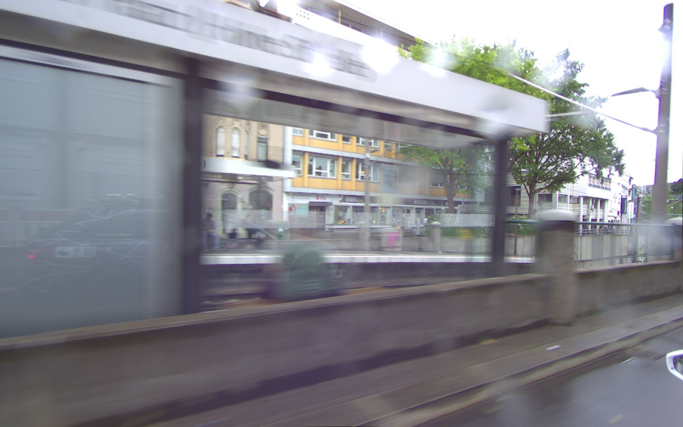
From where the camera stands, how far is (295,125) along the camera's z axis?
4.91 meters

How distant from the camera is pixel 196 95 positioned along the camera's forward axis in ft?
8.72

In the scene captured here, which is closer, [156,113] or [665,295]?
[156,113]

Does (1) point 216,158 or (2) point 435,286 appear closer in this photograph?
(1) point 216,158

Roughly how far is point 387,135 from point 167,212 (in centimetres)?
353

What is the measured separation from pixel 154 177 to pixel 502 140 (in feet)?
13.3

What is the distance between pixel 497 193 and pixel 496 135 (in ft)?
2.36

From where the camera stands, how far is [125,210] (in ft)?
8.16

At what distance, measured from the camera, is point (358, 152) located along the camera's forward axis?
33.2 meters

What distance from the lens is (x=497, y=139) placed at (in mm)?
4574

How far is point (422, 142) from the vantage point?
5.84m

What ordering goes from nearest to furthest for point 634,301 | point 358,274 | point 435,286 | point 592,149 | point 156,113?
point 156,113 < point 634,301 < point 435,286 < point 358,274 < point 592,149

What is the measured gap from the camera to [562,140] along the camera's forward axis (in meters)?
35.2

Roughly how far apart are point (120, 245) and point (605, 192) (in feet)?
255

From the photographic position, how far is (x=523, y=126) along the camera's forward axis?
453 centimetres

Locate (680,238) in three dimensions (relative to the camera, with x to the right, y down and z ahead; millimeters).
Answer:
(6634, 426, 6914)

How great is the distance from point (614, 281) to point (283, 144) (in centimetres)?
2597

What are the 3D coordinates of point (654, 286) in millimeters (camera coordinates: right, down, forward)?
(5645, 1234, 6373)

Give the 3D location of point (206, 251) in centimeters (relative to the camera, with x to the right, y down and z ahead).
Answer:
(-110, 27, 280)

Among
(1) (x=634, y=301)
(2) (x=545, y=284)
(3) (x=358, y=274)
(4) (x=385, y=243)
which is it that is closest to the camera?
(2) (x=545, y=284)

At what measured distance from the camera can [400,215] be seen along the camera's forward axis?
380 cm

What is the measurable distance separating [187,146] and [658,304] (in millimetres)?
7241

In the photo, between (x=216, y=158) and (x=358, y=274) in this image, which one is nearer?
(x=216, y=158)
